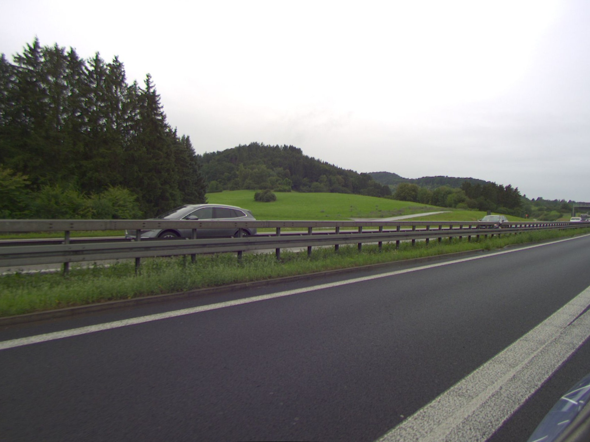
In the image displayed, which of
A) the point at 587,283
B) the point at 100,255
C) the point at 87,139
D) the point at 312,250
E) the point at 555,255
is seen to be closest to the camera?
the point at 100,255

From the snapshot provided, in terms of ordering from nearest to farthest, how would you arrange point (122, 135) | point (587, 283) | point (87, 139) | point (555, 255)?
point (587, 283) < point (555, 255) < point (87, 139) < point (122, 135)

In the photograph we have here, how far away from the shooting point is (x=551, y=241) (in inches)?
975

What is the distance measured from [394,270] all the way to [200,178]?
70040mm

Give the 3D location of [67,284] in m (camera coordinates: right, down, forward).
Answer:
(-3.98, 1.08, 6.26)

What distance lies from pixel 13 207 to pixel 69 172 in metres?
14.8

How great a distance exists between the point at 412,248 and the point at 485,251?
13.2ft

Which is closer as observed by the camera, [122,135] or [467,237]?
[467,237]

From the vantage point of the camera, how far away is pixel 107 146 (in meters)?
40.7

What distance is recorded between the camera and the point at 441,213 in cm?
7148

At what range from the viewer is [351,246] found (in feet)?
42.9

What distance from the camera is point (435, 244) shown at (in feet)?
54.9

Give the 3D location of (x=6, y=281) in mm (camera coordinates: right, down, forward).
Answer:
(-4811, 978, 5917)

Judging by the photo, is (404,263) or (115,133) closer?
(404,263)

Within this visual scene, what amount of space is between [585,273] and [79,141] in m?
45.7

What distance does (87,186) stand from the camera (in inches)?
1621

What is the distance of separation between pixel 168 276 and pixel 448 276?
6.87 meters

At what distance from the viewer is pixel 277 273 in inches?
342

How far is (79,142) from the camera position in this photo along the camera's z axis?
1603 inches

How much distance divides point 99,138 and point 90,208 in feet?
45.8

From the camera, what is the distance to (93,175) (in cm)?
3931

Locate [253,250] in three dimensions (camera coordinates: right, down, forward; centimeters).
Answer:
(-124, 85, 1099)

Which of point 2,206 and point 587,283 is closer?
point 587,283
